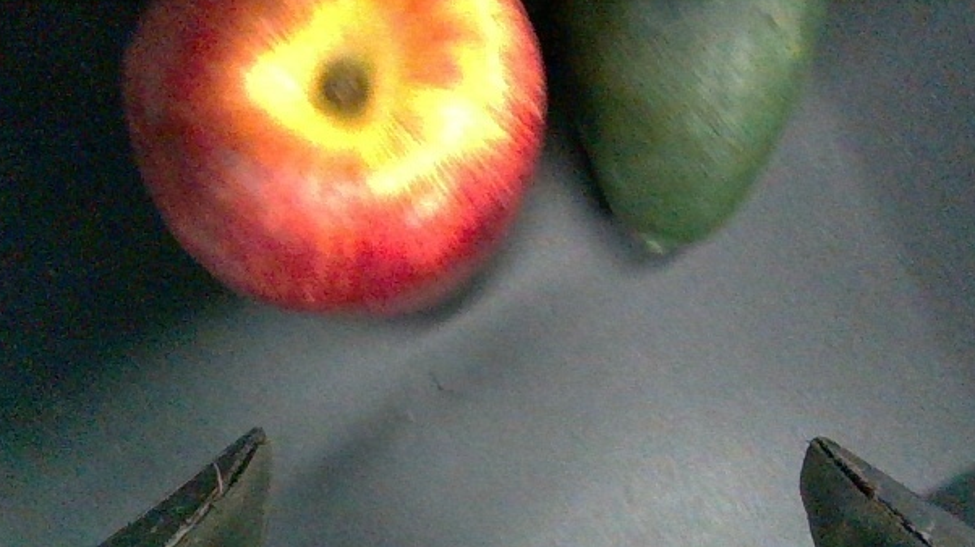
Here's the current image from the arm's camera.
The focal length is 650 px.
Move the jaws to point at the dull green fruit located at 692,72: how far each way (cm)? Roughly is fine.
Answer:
3 to the right; 5 up
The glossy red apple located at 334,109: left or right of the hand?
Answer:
left
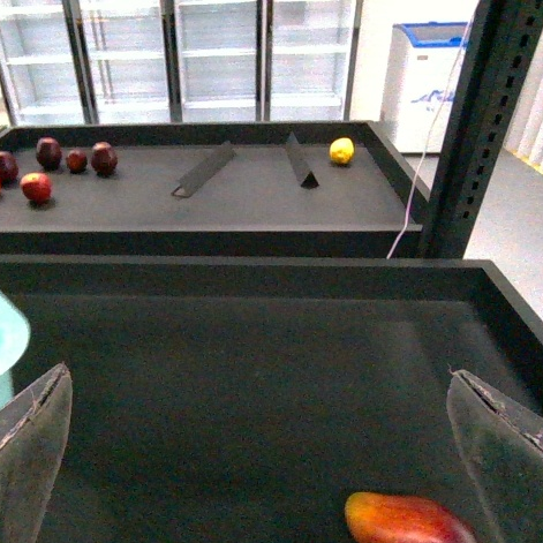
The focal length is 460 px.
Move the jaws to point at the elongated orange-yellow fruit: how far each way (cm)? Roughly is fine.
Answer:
17 to the right; 34 down
